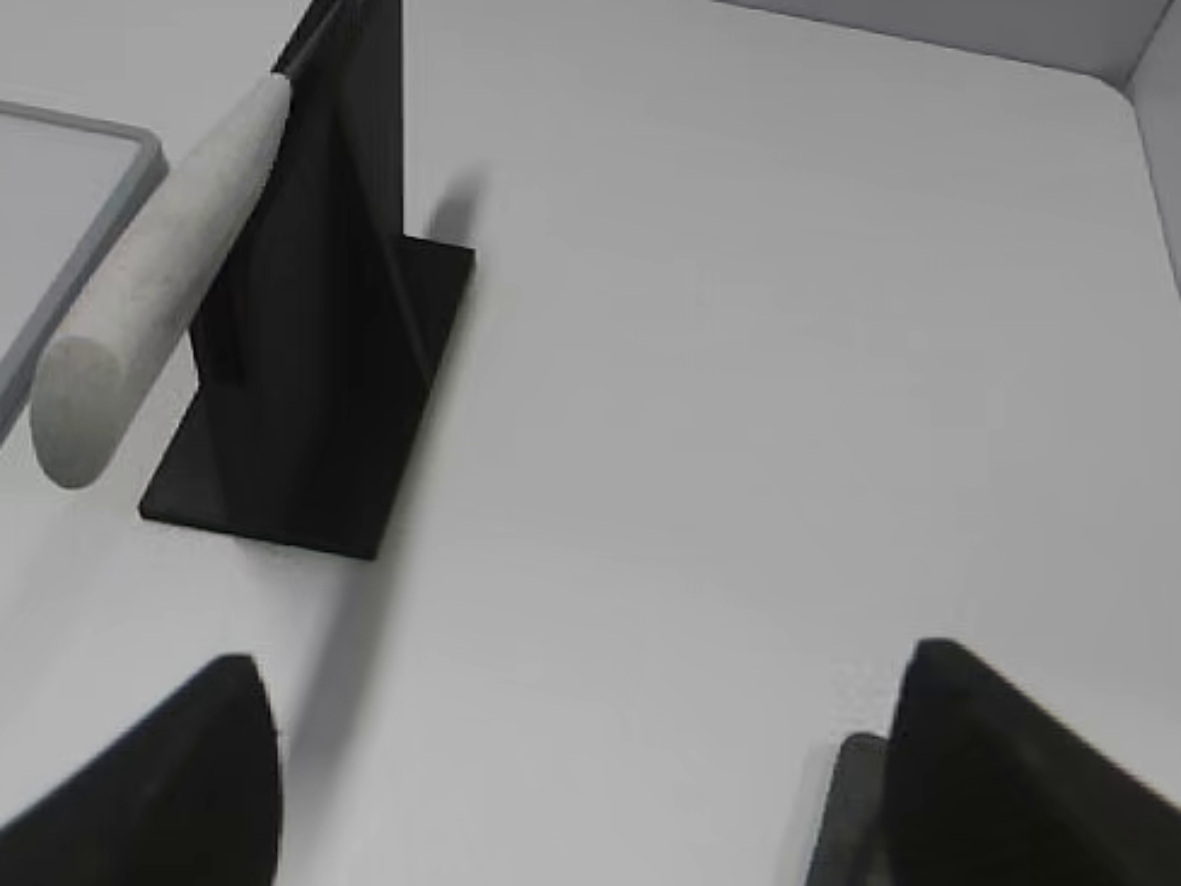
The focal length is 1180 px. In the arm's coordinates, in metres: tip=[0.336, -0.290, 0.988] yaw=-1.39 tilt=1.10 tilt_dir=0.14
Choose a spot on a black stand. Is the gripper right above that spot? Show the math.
Black stand: pixel (324, 276)
Where the gripper would land: below the image
Error right in the image ≈ -0.066 m
Error up in the image ≈ 0.232 m
Image right, in the arm's axes = (cos(yaw), sin(yaw)) = (cos(-1.39), sin(-1.39)) = (0.180, -0.984)
Image up, in the arm's axes = (-sin(yaw), cos(yaw)) = (0.984, 0.180)
Move = error right · image right + error up · image up = -0.066 · (0.180, -0.984) + 0.232 · (0.984, 0.180) = (0.216, 0.107) m
New position = tip + move = (0.336, -0.290) + (0.216, 0.107) = (0.552, -0.183) m
Length of the move = √(0.216² + 0.107²) = 0.241 m
Lined up (within 0.02 m)? 0.241 ≥ 0.02, so no
